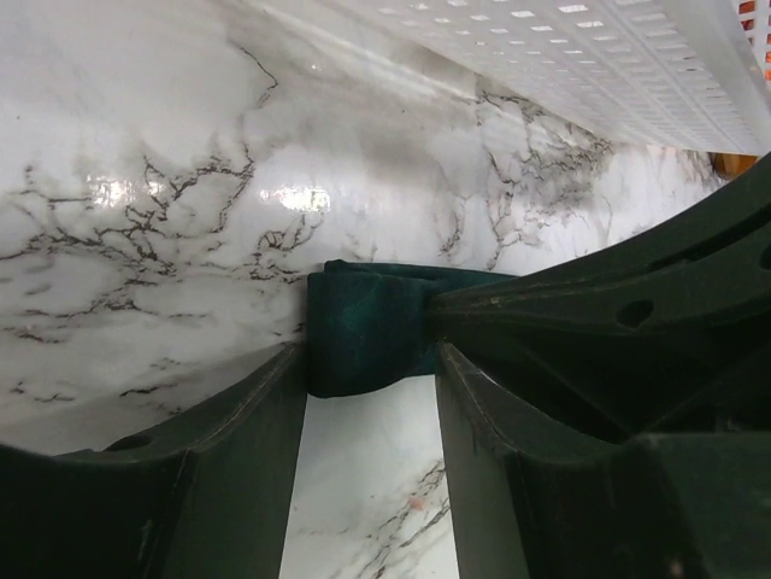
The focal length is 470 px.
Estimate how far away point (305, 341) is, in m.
0.155
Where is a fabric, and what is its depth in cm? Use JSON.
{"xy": [368, 343], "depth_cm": 15.1}
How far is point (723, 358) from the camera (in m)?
0.111
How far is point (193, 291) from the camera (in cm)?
12.8
